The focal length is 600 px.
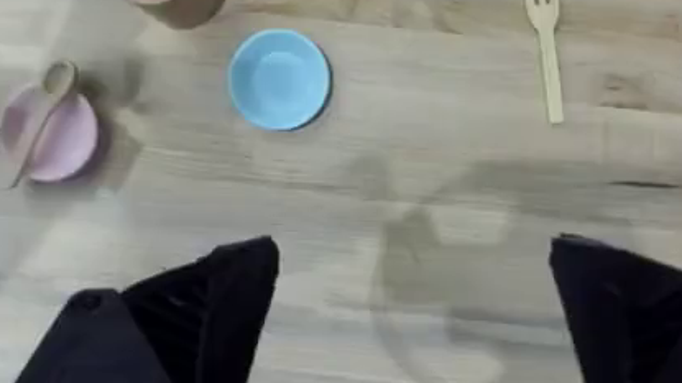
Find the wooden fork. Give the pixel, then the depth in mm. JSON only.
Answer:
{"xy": [546, 41], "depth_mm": 463}

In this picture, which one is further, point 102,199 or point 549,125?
point 102,199

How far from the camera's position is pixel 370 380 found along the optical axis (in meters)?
0.484

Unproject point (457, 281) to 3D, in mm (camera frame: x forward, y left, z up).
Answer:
(475, -94, -73)

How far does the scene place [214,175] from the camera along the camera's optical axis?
1.642 feet

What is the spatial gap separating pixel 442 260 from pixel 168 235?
8.78 inches

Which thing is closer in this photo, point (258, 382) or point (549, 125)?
point (549, 125)

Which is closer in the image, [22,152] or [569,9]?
[569,9]

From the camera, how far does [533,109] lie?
468 mm

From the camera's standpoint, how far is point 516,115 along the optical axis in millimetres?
470

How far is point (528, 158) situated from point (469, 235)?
7.8cm

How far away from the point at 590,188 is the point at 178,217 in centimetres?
33.3

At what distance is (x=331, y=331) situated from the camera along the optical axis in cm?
48.9

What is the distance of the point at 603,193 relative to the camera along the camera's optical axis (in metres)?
0.460

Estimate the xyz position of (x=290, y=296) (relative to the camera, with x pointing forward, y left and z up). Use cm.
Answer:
(49.2, 4.0, -8.5)

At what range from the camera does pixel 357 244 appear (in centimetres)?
48.6

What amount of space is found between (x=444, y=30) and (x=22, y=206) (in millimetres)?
369

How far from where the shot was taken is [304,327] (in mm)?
492
